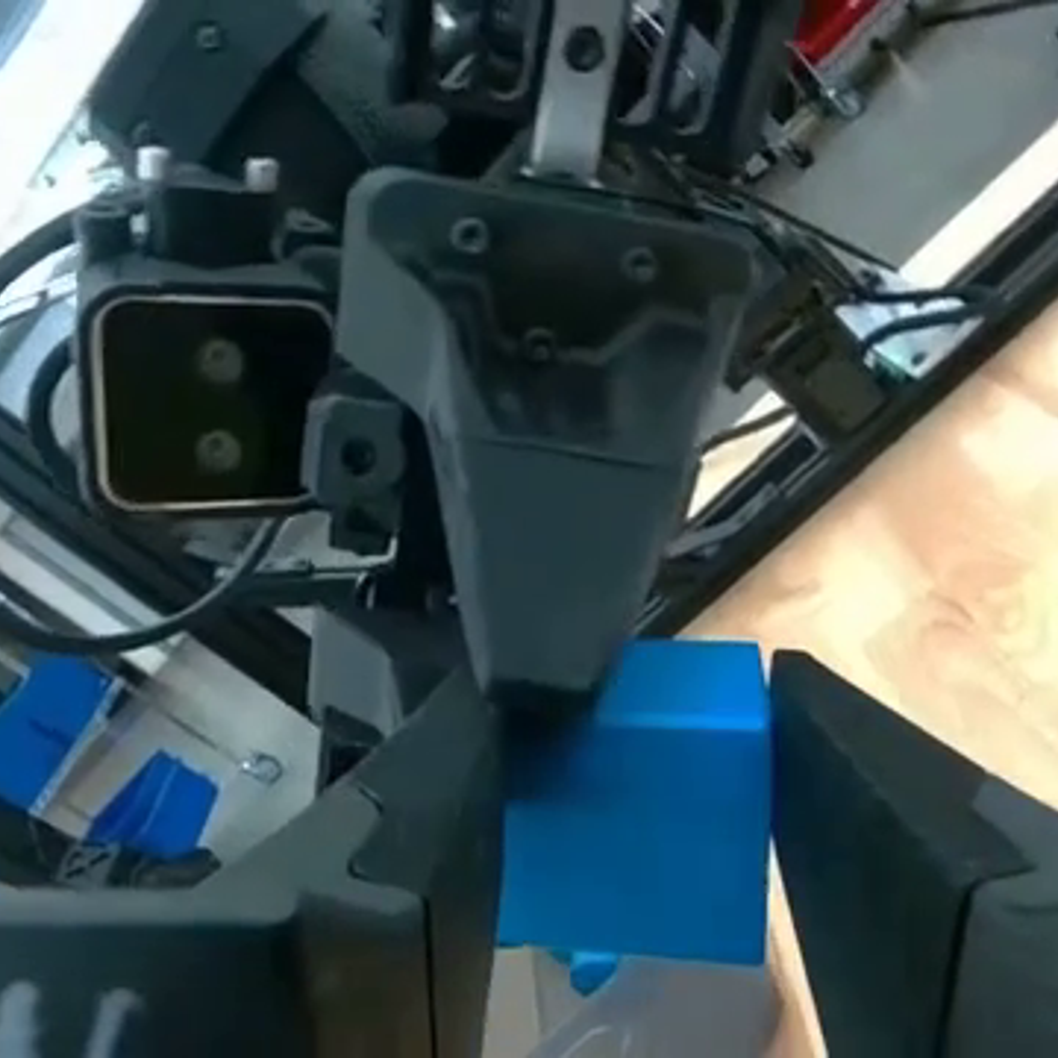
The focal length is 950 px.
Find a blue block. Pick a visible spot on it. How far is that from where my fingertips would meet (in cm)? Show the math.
Where the fingertips would meet: at (620, 695), depth: about 10.9 cm
Blue block: at (636, 812), depth: about 10.1 cm
Ahead = object depth - fingertip depth = 10.1 - 10.9 = -0.8 cm
Right of the fingertips: about 0.1 cm
Down from the fingertips: about 1.1 cm
Straight-line distance = sqrt(ahead^2 + right^2 + down^2) = sqrt((-0.8)^2 + 0.1^2 + 1.1^2) = 1.4 cm
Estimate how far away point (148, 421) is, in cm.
17.4
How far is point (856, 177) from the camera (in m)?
3.31
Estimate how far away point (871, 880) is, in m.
0.07
